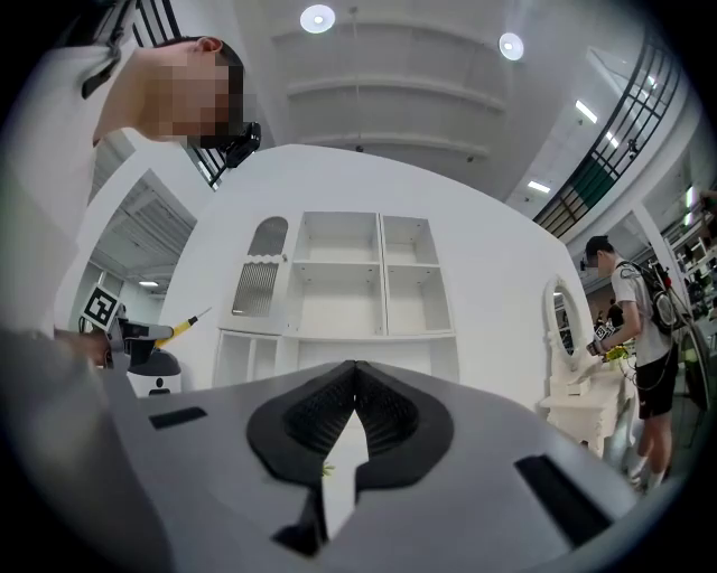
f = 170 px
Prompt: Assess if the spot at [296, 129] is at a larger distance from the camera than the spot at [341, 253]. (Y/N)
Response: Y.

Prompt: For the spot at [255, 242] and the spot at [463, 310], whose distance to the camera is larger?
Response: The spot at [463, 310].

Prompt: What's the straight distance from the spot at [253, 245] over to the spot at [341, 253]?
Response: 49.5 centimetres.

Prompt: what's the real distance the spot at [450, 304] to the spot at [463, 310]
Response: 29.7 centimetres.

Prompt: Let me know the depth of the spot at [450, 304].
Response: 67.7 centimetres.

